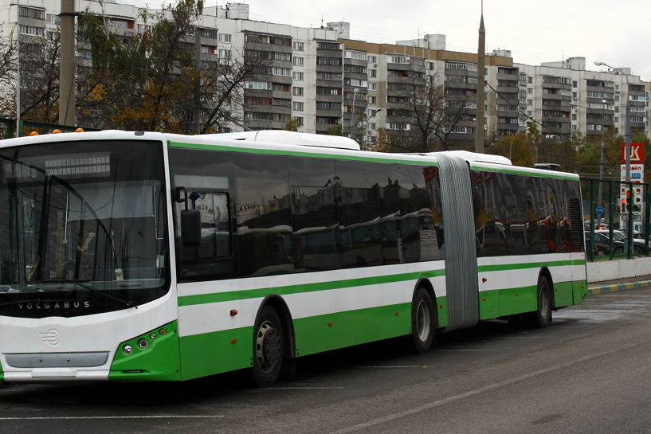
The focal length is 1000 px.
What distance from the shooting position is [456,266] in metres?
15.7

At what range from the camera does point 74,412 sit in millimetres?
9685

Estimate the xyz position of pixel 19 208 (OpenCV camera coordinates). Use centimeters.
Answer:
(-305, -9, 979)

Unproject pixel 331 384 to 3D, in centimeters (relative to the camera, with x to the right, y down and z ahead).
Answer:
(6, 193, 1158)

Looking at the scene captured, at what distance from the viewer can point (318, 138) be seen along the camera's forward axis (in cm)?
1286

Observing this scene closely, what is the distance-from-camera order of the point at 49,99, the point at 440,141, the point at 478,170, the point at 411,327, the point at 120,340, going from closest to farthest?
the point at 120,340
the point at 411,327
the point at 478,170
the point at 49,99
the point at 440,141

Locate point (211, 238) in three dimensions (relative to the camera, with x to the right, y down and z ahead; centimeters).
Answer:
(-116, 22, 1011)

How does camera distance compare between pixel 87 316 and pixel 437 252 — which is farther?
pixel 437 252

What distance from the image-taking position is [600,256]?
110 ft

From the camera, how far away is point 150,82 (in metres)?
43.1

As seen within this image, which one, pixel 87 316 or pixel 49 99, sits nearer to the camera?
pixel 87 316

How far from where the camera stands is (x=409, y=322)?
14183mm

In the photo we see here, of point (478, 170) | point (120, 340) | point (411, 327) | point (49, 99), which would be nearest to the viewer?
point (120, 340)

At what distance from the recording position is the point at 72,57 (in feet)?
46.1

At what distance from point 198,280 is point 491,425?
316 cm

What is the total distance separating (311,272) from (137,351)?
3022 mm

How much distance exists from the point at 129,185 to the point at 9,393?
3.15 m

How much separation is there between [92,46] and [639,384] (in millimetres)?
38857

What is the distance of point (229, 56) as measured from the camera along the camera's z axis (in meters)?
53.4

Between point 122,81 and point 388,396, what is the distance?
35695 mm

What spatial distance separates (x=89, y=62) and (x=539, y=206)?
4978 cm

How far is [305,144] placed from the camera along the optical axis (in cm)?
1243

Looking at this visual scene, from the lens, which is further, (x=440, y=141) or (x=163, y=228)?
(x=440, y=141)
